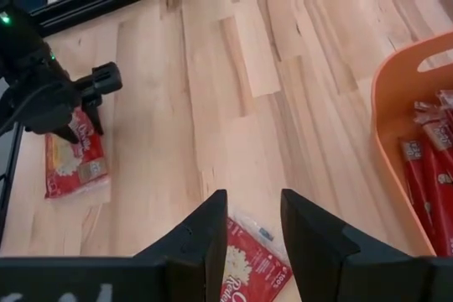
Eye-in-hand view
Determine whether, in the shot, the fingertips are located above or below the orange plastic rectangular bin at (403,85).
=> below
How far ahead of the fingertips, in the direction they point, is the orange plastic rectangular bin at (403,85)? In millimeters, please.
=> around 171 mm
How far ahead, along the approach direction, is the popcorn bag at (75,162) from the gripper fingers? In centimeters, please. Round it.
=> around 30 cm
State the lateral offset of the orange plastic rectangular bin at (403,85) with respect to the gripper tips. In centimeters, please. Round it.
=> right 16 cm
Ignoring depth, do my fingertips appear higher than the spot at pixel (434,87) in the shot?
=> no
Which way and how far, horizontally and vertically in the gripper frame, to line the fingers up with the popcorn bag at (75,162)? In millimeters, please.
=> left 258 mm / down 111 mm
